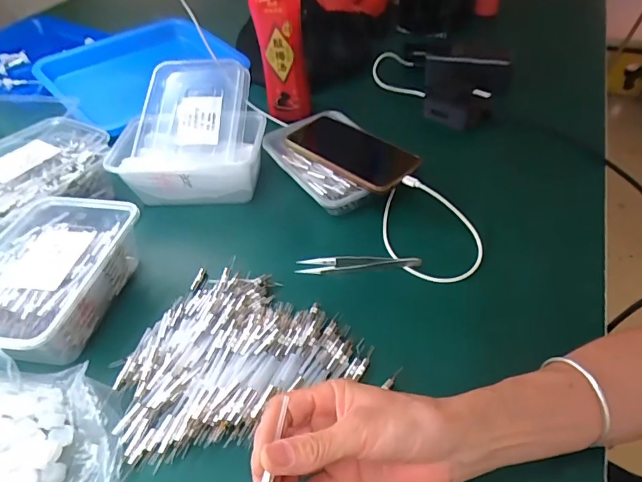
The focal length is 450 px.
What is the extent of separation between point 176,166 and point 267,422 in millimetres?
396

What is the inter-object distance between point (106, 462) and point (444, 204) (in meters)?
0.386

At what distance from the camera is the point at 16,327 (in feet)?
1.264

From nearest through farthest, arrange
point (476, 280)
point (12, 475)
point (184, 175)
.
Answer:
point (12, 475) → point (476, 280) → point (184, 175)

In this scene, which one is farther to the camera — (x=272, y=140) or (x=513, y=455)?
(x=272, y=140)

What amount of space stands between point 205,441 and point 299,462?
0.407 ft

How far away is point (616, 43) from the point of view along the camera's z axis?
217.7 centimetres

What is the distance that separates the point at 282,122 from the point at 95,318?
37.6 cm

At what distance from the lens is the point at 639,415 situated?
29.0 centimetres

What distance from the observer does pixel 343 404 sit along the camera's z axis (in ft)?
0.901

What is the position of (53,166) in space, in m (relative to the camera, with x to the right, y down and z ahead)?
(-0.297, -0.082, 0.530)

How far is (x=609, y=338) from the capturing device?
0.325 metres

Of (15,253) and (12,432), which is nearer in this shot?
(12,432)

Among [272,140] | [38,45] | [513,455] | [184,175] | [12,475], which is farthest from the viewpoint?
[38,45]

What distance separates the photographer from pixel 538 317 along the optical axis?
1.292ft

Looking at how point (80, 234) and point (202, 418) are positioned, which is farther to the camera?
point (80, 234)

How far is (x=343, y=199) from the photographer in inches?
19.70

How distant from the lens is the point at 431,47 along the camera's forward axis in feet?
2.836

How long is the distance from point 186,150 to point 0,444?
0.359 meters

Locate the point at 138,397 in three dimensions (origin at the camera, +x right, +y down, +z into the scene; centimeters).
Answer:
(-14.8, 12.8, 37.3)

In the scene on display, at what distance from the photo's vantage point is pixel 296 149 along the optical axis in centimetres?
56.4

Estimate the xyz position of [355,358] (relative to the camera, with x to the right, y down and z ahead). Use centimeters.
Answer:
(3.1, 10.1, 38.0)

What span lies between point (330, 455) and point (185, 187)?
38.0cm
